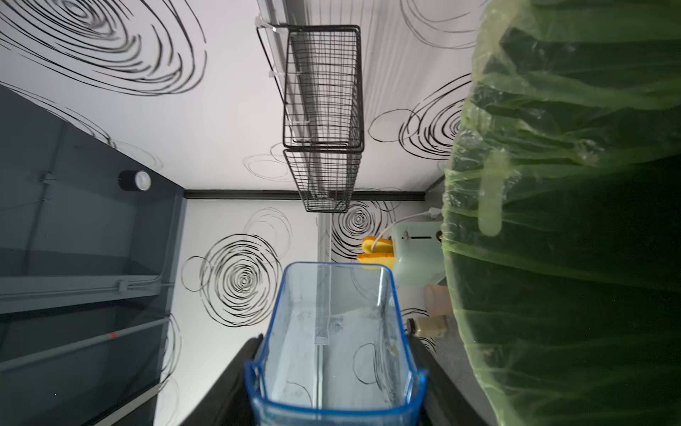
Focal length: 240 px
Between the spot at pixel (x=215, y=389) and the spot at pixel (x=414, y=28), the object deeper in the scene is the spot at pixel (x=414, y=28).
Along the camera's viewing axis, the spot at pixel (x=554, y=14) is 4 inches out.
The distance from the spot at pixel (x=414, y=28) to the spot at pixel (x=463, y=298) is 13 inches.
